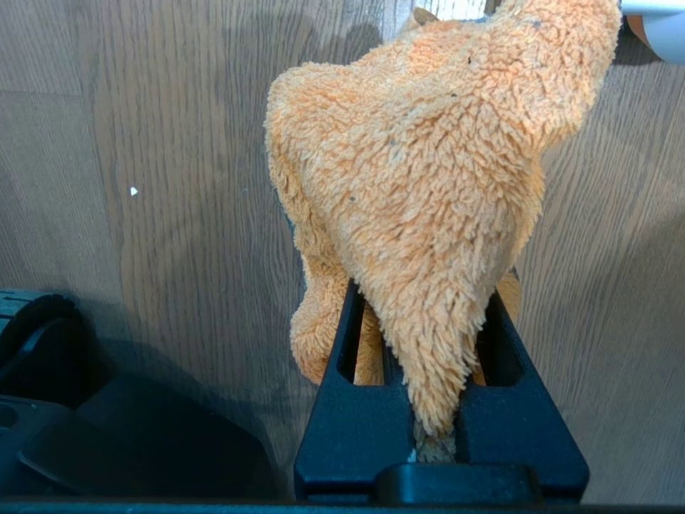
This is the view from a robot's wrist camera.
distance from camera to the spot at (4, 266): 471 mm
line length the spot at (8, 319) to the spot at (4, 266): 106 mm
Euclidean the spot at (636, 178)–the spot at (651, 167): 15 mm
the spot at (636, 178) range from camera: 372 mm
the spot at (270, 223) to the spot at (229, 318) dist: 117 mm
